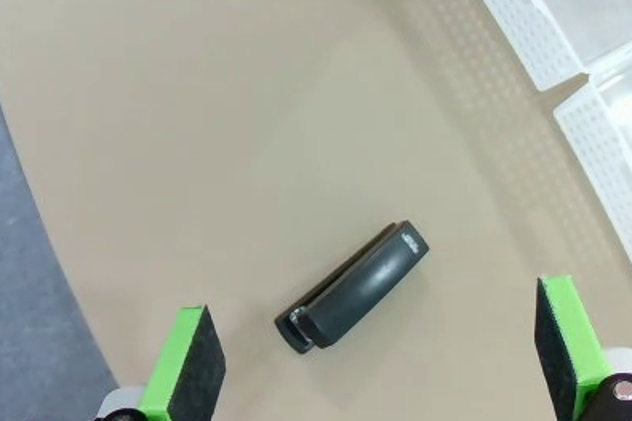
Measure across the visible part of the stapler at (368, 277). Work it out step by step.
Physical span ≈ 12.1 cm
Edges: (289, 343), (420, 236)
Span in pixels = √((420 - 289)² + (343 - 236)²) = 169 px
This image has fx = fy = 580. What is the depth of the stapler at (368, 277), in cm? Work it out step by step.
Depth = focal length × physical span / span in pixels = 580 × 12.1 / 169 = 41.5 cm
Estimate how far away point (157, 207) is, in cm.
40.7
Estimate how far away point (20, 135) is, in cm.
39.3
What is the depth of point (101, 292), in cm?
37.8
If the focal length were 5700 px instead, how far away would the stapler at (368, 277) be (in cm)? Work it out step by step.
Depth = focal length × physical span / span in pixels = 5700 × 12.1 / 169 = 408.1 cm
